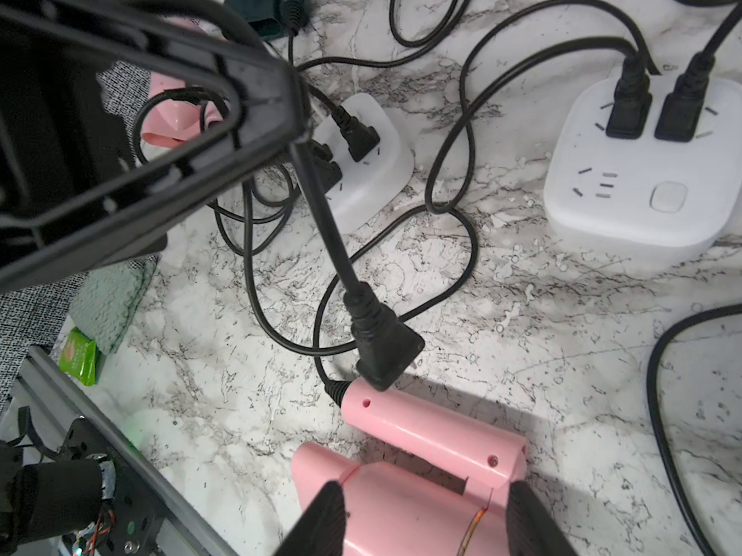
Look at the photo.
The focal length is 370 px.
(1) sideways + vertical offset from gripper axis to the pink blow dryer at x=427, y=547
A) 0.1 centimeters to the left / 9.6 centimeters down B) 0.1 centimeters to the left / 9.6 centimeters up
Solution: A) 0.1 centimeters to the left / 9.6 centimeters down
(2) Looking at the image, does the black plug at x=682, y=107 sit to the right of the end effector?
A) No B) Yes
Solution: B) Yes
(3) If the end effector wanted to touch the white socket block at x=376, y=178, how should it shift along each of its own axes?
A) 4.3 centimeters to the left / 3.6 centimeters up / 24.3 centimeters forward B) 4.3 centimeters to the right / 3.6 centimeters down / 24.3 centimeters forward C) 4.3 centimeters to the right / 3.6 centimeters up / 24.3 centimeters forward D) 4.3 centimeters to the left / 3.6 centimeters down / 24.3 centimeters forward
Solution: A) 4.3 centimeters to the left / 3.6 centimeters up / 24.3 centimeters forward
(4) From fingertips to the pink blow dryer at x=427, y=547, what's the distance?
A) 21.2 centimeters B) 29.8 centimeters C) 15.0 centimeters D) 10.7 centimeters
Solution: D) 10.7 centimeters
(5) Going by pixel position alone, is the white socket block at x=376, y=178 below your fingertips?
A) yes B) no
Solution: B) no
